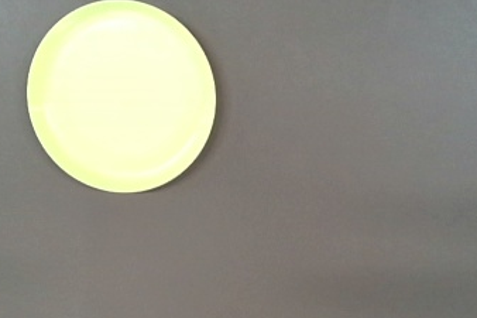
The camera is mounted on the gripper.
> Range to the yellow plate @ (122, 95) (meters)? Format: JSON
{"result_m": 0.544}
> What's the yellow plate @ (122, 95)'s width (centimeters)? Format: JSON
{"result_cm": 18.5}
